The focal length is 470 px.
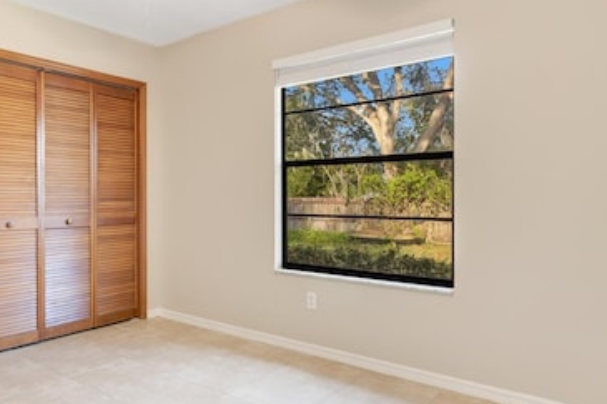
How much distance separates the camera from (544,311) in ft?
8.67

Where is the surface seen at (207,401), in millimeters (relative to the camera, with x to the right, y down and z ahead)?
(-534, 1082, 2467)

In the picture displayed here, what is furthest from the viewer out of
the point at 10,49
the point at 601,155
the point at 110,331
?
the point at 110,331

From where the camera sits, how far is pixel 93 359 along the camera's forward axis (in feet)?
9.64

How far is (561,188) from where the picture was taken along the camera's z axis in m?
2.61

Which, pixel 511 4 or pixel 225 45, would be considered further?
pixel 225 45

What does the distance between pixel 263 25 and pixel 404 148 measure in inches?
56.4

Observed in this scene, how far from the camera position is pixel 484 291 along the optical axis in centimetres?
279

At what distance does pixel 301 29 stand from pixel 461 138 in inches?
53.7

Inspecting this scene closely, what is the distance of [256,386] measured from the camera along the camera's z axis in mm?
2719

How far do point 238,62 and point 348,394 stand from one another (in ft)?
8.30

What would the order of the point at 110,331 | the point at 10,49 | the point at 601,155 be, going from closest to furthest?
1. the point at 601,155
2. the point at 10,49
3. the point at 110,331

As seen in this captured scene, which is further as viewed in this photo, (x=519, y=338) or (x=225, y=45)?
(x=225, y=45)

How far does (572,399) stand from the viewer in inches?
101

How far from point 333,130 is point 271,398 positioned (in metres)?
1.85

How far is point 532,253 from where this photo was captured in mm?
2670

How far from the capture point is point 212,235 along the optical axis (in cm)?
386

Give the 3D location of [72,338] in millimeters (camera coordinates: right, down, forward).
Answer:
(-1802, 1064, 3366)

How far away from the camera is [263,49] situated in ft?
11.7

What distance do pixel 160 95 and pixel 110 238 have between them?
1399 mm

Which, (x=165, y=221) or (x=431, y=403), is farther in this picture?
(x=165, y=221)

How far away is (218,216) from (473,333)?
6.62 feet

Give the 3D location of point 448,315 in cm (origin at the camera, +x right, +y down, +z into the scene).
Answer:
(80, 66, 289)
